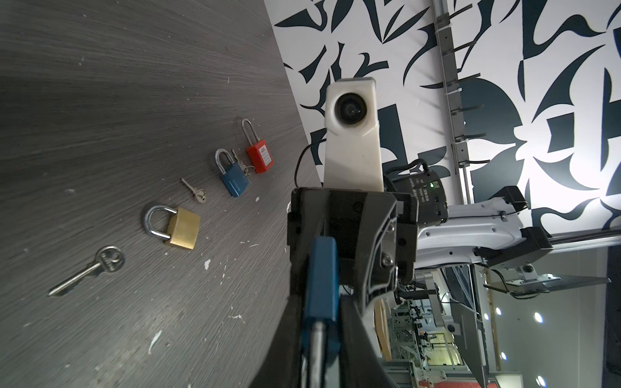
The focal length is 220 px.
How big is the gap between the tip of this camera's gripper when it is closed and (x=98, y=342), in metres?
0.169

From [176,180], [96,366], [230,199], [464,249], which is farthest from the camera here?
[464,249]

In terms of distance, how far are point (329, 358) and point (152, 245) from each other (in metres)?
0.204

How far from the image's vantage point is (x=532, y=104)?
0.606m

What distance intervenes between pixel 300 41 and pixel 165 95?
556 millimetres

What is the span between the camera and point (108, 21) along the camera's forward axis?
0.659ft

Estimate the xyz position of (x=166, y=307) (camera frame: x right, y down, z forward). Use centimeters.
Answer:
(-13.7, 10.3, 19.6)

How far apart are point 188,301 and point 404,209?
222mm

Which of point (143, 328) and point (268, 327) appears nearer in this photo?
point (143, 328)

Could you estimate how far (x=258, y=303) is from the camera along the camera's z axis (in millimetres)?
313

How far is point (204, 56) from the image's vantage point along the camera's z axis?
0.318 m

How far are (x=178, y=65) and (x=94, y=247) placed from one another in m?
0.214

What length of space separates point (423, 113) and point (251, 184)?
1.880 feet

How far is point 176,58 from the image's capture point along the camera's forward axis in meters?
0.267

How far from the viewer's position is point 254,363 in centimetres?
28.0

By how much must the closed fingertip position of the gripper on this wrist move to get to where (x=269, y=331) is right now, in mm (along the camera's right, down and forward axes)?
(-71, 152, 229)

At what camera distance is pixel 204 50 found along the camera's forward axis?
320 mm

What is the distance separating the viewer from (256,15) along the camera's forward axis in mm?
530

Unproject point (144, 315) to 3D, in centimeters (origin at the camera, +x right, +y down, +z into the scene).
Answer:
(-14.3, 10.0, 17.9)

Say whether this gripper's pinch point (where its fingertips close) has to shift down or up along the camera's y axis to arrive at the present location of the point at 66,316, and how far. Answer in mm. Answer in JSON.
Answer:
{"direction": "down", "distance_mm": 27}

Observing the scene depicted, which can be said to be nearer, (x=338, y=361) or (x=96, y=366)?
(x=338, y=361)

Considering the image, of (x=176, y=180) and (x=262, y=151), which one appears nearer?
(x=176, y=180)

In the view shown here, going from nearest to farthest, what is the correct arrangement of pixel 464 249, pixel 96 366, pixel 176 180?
pixel 96 366 → pixel 176 180 → pixel 464 249

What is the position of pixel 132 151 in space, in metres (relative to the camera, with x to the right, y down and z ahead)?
(-0.169, -0.029, 0.196)

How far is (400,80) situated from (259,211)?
1.853ft

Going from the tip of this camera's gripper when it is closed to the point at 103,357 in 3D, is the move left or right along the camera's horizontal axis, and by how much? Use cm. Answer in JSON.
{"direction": "left", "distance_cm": 14.8}

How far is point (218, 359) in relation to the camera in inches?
9.18
